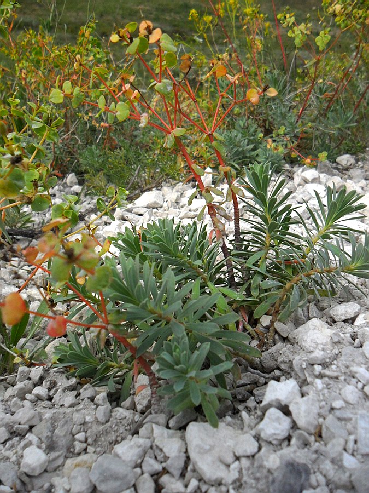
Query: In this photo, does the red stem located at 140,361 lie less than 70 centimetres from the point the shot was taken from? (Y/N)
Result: Y
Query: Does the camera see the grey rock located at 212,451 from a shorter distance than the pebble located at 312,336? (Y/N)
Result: Y
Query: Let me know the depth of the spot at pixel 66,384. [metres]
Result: 0.463 metres
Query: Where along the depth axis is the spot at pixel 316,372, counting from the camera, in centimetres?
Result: 41.5 centimetres
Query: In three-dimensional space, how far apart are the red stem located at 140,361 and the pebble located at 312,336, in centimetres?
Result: 11.4 centimetres
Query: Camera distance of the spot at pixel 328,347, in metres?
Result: 0.431 metres
